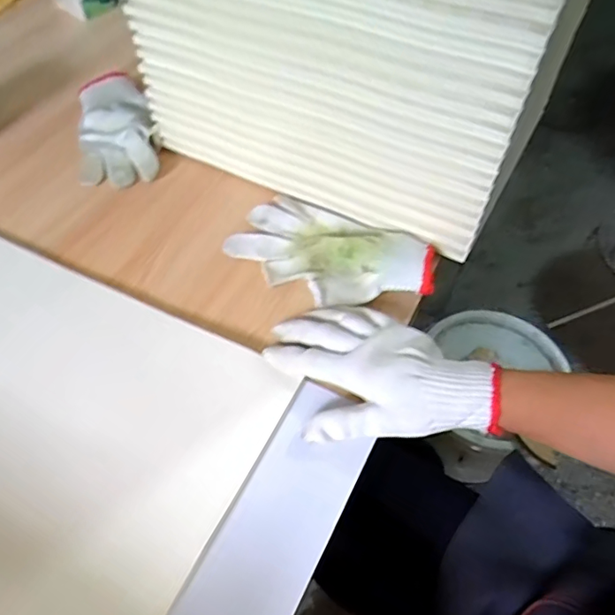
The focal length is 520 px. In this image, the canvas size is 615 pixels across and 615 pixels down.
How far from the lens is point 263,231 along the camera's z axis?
0.521 meters

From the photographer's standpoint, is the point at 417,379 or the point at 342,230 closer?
the point at 417,379

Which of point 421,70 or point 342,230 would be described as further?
point 342,230

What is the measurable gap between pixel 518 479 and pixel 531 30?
393 millimetres

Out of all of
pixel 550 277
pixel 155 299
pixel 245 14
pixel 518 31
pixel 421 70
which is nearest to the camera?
pixel 518 31

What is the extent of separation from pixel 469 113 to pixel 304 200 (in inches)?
7.90

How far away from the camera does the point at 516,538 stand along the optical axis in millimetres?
463

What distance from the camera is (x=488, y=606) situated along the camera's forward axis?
428 millimetres

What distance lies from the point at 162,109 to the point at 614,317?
4.395ft

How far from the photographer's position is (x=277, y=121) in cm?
49.6

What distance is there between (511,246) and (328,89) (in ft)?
4.232

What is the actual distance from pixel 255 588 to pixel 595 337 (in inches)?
53.23

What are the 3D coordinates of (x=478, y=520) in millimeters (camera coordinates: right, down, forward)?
(158, 197, 481)

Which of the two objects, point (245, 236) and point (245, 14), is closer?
point (245, 14)

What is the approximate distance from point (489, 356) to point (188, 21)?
0.654 metres

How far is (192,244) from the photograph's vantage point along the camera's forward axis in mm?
515

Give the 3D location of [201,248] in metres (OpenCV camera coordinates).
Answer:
(-0.104, -0.058, 0.512)

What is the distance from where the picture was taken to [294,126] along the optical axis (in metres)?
0.490

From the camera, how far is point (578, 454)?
37.4 cm

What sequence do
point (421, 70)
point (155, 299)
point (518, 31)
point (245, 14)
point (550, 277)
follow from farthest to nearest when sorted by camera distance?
point (550, 277) > point (155, 299) > point (245, 14) > point (421, 70) > point (518, 31)

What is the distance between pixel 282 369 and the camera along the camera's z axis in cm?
42.2

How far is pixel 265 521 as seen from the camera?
0.383 metres

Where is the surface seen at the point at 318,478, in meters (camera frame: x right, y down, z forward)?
(0.008, 0.129, 0.391)
